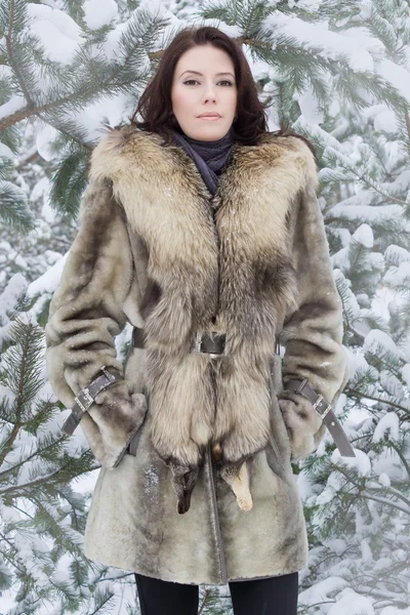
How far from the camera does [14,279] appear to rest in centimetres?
277

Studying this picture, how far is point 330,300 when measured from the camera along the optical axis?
2.09 meters

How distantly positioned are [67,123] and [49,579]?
1701 mm

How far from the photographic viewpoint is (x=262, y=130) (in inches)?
89.1

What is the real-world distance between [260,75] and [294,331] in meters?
1.56

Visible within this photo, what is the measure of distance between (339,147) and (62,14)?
1428 millimetres

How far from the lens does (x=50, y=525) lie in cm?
275

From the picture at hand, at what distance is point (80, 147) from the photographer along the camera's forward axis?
262 cm

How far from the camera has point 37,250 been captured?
809cm

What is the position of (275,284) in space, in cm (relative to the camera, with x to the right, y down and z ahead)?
(19, -6, 195)

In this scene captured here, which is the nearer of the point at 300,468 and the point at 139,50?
the point at 139,50

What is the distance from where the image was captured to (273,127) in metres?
3.20

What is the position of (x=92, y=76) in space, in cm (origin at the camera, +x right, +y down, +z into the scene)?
(-36, -74, 234)

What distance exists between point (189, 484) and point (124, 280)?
59 centimetres

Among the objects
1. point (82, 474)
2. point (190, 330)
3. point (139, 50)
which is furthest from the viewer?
point (82, 474)

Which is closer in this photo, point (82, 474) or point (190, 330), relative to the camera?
point (190, 330)

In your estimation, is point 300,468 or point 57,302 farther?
point 300,468

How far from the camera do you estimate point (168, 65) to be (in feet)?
7.09

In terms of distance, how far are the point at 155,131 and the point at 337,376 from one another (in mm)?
889

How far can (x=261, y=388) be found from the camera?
6.22ft

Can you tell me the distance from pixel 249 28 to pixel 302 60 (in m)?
0.22

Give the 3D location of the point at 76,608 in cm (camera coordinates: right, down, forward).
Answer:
(-52, 121, 296)

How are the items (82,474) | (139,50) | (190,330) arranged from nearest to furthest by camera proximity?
1. (190,330)
2. (139,50)
3. (82,474)
